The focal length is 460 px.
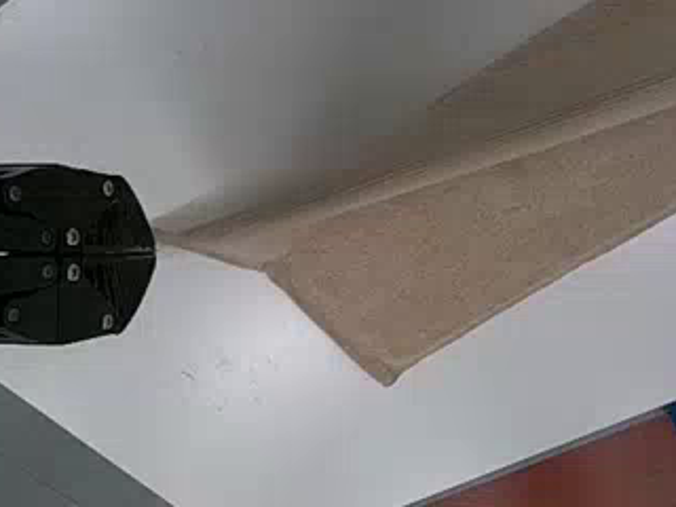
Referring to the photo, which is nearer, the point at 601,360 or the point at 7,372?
the point at 7,372

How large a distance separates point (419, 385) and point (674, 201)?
25.7 centimetres

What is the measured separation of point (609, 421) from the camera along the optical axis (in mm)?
510

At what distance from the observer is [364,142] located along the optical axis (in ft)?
1.01

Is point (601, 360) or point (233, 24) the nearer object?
point (233, 24)

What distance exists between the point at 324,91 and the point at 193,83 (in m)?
0.08

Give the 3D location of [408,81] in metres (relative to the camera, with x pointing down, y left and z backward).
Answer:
(-0.109, -0.044, -0.292)

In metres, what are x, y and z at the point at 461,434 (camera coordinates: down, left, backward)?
(0.190, -0.129, -0.490)

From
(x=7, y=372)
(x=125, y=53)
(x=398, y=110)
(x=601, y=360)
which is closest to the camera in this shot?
(x=125, y=53)

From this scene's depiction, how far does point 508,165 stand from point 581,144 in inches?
2.06

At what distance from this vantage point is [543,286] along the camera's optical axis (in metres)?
0.40

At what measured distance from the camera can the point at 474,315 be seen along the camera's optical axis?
405 mm

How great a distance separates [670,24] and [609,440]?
86.23 inches

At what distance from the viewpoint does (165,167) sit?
0.30m

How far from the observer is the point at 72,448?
159.5cm

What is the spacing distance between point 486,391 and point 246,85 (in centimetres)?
36.3

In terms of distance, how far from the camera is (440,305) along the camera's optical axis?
39.5cm

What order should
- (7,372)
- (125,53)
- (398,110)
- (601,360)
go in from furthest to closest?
(601,360) > (7,372) > (398,110) > (125,53)

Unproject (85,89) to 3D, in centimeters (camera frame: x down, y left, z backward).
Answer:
(-9.9, 15.3, -26.6)

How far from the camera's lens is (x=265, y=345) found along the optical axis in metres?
0.39

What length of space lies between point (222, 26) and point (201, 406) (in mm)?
324

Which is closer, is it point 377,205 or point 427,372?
point 377,205

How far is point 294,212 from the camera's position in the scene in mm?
320
